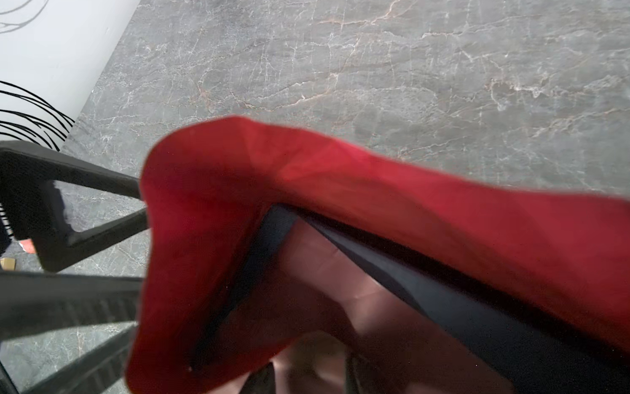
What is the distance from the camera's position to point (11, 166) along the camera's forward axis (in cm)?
13.1

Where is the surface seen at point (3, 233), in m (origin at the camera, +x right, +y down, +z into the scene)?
(-0.154, 0.017, 0.135)

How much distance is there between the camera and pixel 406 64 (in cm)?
28.0

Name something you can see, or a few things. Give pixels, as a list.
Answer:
- wrapping paper (307, 188)
- gift box (482, 311)

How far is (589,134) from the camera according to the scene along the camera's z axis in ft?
0.684

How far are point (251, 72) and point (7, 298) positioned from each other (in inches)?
13.29

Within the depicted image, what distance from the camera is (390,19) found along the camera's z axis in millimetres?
304

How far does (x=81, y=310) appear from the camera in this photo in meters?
0.073

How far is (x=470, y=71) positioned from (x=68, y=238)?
0.316 meters

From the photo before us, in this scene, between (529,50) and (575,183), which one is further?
(529,50)

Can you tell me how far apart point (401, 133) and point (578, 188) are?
0.425ft

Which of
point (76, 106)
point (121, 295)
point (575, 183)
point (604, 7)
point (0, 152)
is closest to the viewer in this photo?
point (121, 295)

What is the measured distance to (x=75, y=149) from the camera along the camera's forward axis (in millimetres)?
454

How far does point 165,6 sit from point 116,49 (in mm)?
114

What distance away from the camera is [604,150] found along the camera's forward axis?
20.2 cm

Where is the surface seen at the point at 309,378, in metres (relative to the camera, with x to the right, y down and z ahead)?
(-0.002, 0.059, 0.095)

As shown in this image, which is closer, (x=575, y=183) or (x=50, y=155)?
(x=50, y=155)

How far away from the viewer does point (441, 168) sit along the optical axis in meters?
0.237
